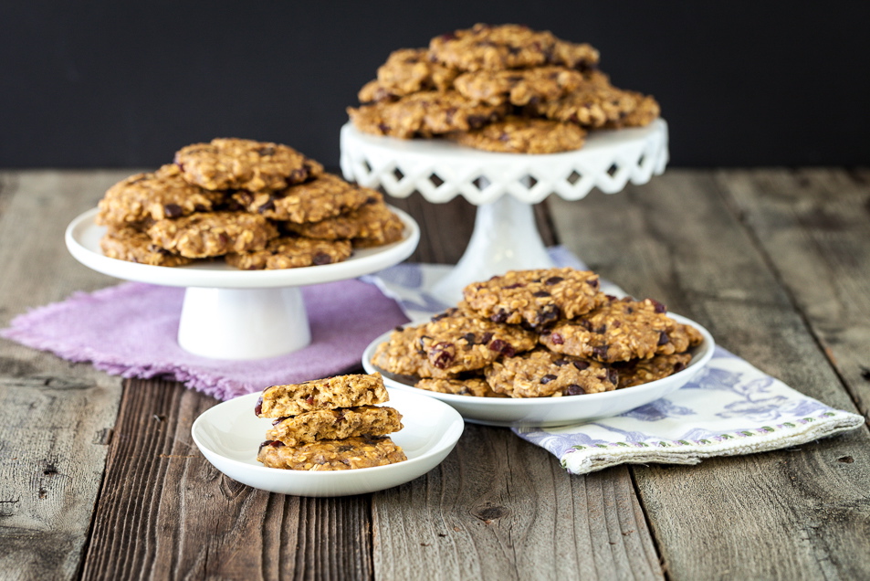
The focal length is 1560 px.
**Question:** Camera-wise, the short white cake stand at <240, 293> or the white serving plate at <554, 406>, which is closer?
**Answer:** The white serving plate is closer.

**Question:** What's the biggest dimension of the short white cake stand at <240, 293> in metres?
**Answer:** Roughly 0.22 meters.

**Question:** How long is the oatmeal cookie at <622, 332> at its longest point in metres?
**Answer:** Estimated 0.09 meters.

